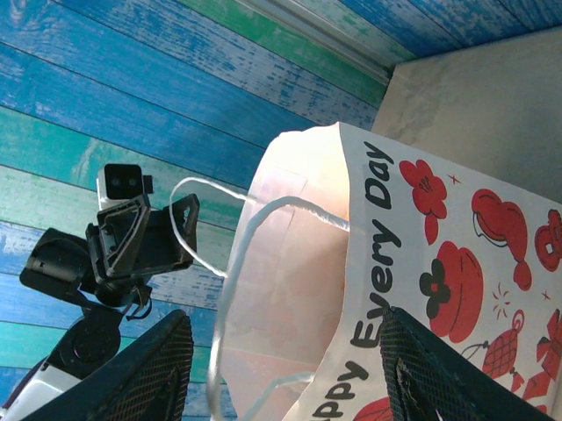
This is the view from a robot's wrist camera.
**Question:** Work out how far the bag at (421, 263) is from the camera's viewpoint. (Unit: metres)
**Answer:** 0.182

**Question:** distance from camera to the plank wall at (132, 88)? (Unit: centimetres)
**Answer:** 53.3

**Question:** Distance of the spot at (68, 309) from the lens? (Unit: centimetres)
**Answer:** 56.8

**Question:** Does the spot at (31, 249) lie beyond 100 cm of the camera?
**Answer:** no

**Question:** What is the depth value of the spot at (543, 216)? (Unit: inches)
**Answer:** 10.1

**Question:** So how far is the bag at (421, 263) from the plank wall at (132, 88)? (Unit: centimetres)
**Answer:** 51.5

